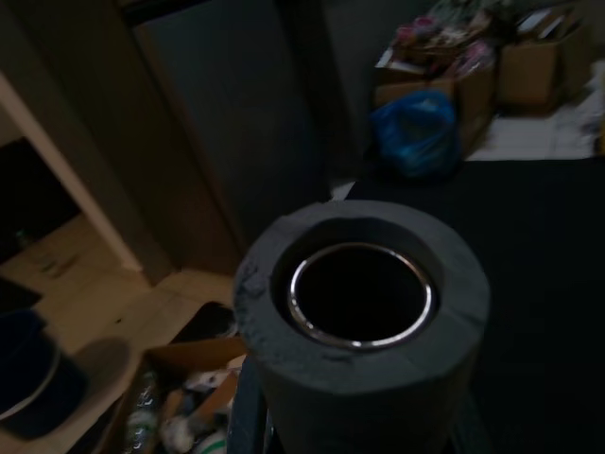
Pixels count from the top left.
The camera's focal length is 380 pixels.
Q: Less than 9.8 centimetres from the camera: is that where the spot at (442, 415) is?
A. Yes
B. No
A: A
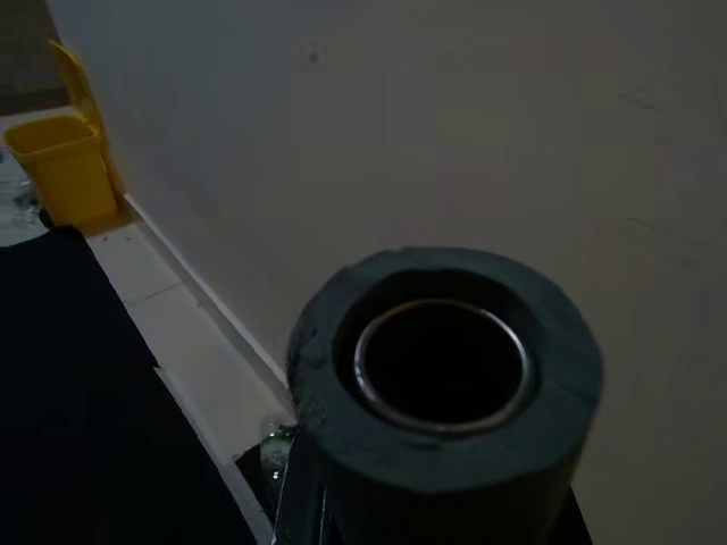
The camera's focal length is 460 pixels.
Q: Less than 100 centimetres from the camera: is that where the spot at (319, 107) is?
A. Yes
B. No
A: A
